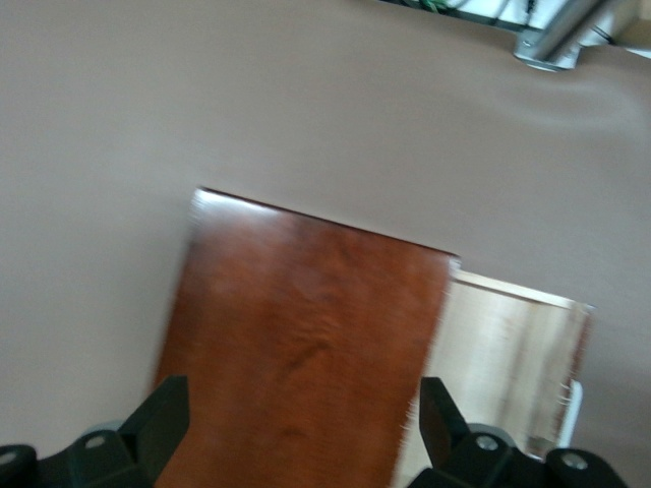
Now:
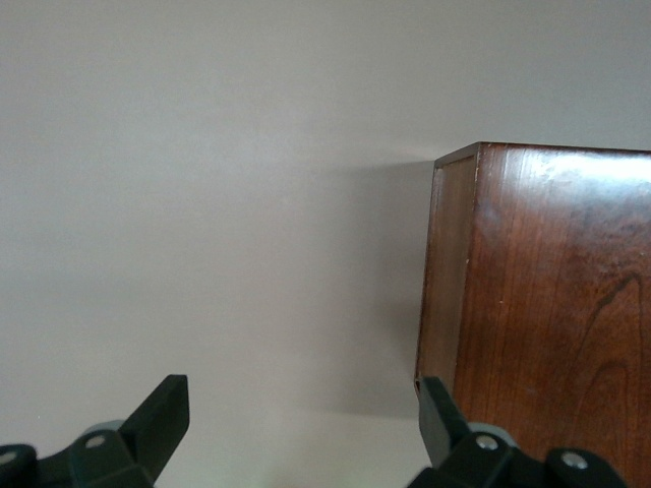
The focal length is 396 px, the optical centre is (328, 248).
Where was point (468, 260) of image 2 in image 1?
[174, 296]
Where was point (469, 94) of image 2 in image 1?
[300, 152]
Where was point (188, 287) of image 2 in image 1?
[13, 280]
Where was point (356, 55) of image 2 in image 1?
[206, 98]
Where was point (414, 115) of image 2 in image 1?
[248, 162]
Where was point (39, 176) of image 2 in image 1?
out of view
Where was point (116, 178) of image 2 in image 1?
out of view
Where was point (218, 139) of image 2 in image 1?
[71, 149]
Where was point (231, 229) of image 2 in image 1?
[64, 233]
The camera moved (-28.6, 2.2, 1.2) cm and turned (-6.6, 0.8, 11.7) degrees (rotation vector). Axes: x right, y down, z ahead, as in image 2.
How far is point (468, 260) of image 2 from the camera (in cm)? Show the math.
Match in image 1: (174, 296)
Lens distortion: small
Corrected for the turn = (174, 296) rotated by (6.6, -0.8, -11.7) degrees = (178, 281)
Disparity in x = 178 - 468 = -290 px
Pixels from centre = 178 - 328 = -150 px
Depth = (focal length * move right - pixels from centre * move ahead) / disparity = (396 * (-28.6) - (-150) * 1.2) / (-290) = (-11325.6 - (-180)) / (-290) = -11145.6 / (-290) = 38.4 cm
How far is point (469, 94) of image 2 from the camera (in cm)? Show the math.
Match in image 1: (300, 152)
Lens distortion: small
Corrected for the turn = (300, 152) rotated by (6.6, -0.8, -11.7) degrees = (269, 111)
Disparity in x = 269 - 469 = -200 px
Pixels from centre = 269 - 328 = -59 px
Depth = (focal length * move right - pixels from centre * move ahead) / disparity = (396 * (-28.6) - (-59) * 1.2) / (-200) = (-11325.6 - (-70.8)) / (-200) = -11254.8 / (-200) = 56.3 cm
